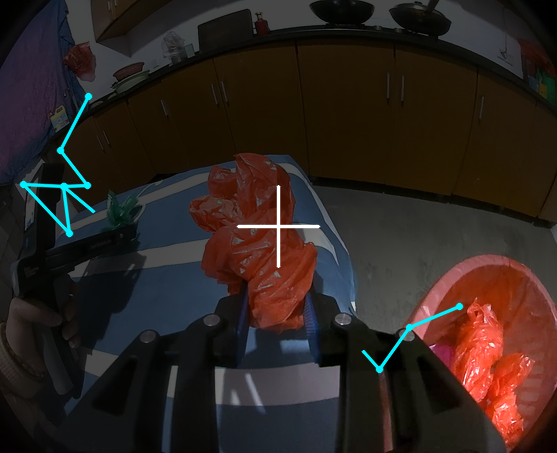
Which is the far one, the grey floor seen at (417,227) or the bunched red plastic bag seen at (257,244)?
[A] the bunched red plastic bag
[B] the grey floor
[B]
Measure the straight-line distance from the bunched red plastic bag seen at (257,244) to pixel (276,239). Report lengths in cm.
1.0 centimetres
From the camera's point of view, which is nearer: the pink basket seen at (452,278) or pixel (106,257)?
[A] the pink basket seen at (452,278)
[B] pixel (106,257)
[A]
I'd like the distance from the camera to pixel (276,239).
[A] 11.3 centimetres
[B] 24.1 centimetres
[A]
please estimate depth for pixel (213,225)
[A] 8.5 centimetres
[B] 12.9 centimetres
[B]
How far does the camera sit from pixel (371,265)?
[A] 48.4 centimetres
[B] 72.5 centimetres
[B]
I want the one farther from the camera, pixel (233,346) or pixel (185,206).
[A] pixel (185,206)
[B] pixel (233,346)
[A]
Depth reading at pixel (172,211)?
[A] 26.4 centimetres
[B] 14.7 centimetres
[A]
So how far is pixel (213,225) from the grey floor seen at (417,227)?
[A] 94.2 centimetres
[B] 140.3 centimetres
[A]
